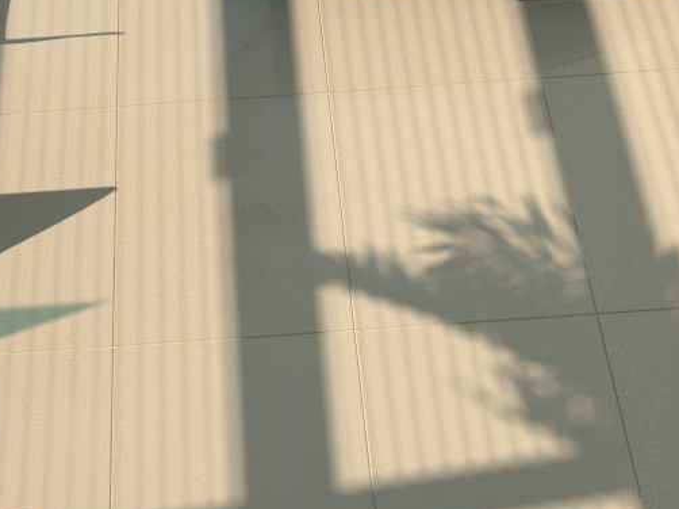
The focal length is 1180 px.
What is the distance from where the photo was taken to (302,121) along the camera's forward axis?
15.2ft

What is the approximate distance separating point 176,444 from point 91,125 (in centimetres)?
148

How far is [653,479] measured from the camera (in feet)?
12.0

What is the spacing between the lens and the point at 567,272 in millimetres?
4176

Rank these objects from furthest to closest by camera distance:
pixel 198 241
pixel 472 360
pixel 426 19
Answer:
pixel 426 19 → pixel 198 241 → pixel 472 360

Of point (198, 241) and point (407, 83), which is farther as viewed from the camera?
point (407, 83)

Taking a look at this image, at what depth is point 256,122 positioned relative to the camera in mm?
4631

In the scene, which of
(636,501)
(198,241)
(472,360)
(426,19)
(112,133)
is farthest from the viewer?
(426,19)

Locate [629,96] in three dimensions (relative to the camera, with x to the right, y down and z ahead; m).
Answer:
(1.10, -0.58, 4.72)

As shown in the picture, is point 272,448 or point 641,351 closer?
point 272,448

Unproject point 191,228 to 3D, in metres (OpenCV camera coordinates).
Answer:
(-0.54, -0.09, 4.30)

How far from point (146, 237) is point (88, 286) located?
287 millimetres

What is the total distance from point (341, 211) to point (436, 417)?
3.04 ft

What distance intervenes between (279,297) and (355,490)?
0.80 metres

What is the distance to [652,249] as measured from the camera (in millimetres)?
4241

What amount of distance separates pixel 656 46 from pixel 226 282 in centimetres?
201

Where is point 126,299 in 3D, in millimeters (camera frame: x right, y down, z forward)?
(-740, 157, 4091)

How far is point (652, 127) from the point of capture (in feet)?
15.1

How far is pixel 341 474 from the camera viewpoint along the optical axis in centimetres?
366

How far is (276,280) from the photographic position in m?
4.15

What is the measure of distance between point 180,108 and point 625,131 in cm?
169

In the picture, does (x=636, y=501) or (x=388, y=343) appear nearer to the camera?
(x=636, y=501)

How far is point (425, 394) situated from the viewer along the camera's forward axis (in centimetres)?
385
